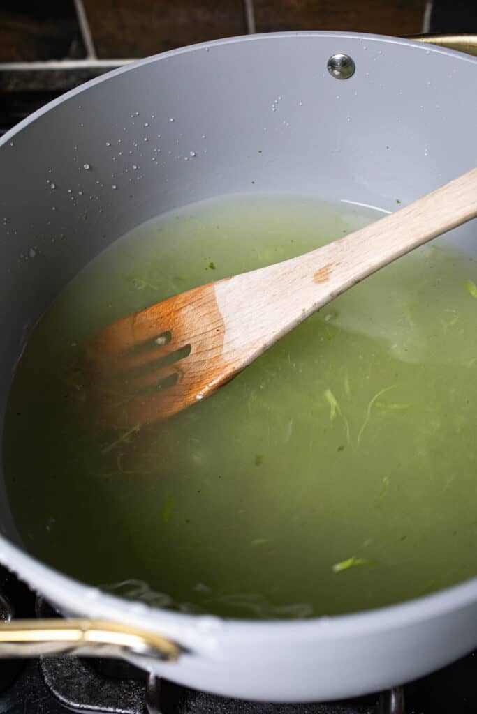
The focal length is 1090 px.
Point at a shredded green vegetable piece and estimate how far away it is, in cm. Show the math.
Position in the image: (369, 411)
Opposite edges: (356, 443), (391, 384)
Span in pixels = sqrt((391 - 356)**2 + (443 - 384)**2) = 69 px
Actual span ~ 2.8 cm
Depth = focal length * actual span / span in pixels = 1090 * 2.8 / 69 = 44.2 cm
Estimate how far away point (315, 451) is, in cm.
43.8
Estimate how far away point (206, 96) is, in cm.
49.2
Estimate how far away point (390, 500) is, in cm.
42.2
